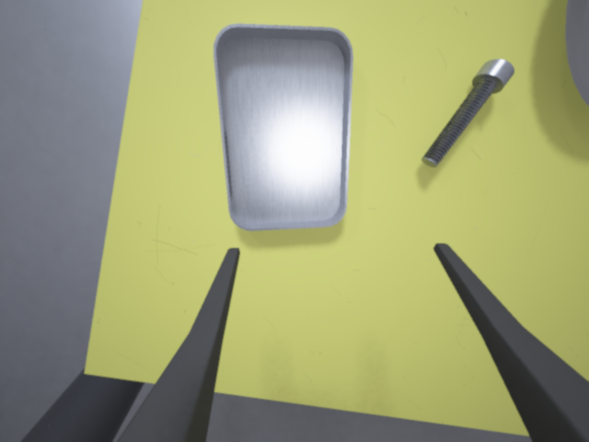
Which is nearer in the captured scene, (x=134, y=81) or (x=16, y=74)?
(x=134, y=81)

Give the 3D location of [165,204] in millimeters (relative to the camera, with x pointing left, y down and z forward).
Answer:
(117, -15, 208)

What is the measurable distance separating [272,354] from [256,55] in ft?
0.972

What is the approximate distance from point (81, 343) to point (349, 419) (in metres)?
1.463

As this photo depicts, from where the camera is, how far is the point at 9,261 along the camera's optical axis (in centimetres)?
91.1

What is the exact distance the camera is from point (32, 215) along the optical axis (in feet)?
2.874

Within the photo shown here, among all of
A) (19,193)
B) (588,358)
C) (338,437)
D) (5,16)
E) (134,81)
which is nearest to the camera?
(134,81)

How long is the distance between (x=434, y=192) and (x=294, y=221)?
0.483ft

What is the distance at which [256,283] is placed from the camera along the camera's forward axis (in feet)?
0.784

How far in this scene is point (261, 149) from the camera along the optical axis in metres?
0.202

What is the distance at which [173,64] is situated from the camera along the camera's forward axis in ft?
0.594

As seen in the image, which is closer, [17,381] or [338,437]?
[17,381]

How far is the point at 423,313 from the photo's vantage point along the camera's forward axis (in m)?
0.275

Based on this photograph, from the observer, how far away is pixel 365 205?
23.0 cm

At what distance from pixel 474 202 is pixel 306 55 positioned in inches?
8.70

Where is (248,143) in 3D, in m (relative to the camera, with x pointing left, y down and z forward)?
(0.040, -0.067, 0.200)

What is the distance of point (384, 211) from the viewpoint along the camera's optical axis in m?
0.234
